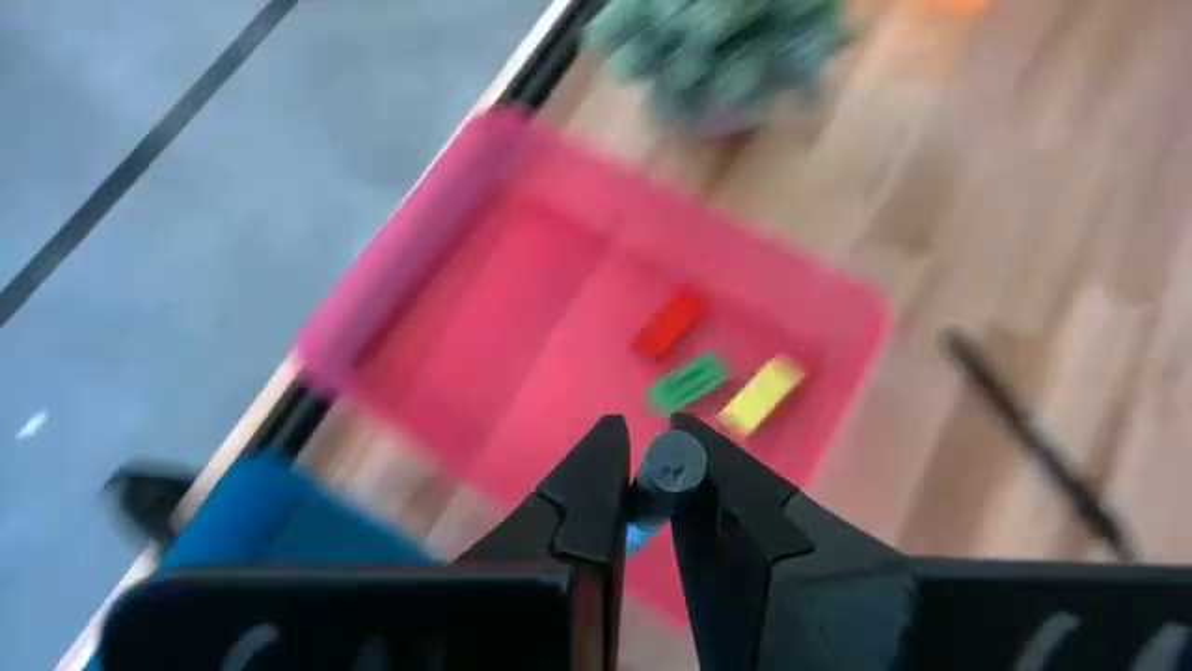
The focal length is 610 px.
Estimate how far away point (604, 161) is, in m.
0.34
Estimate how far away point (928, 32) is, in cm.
43.5
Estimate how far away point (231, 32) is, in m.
1.68
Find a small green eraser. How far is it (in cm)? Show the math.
Pixel: (701, 375)
Edges: (651, 405), (724, 363)
Apparent size = sqrt((724 - 651)**2 + (405 - 363)**2) = 84 px
Actual size ~ 4.9 cm
Depth = focal length * actual size / apparent size = 610 * 4.9 / 84 = 35.6 cm
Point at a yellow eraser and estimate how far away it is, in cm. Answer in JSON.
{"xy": [775, 381], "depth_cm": 34.7}
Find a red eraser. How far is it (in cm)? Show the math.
Pixel: (673, 323)
Edges: (641, 353), (701, 293)
Apparent size = sqrt((701 - 641)**2 + (353 - 293)**2) = 85 px
Actual size ~ 5.3 cm
Depth = focal length * actual size / apparent size = 610 * 5.3 / 85 = 38.0 cm
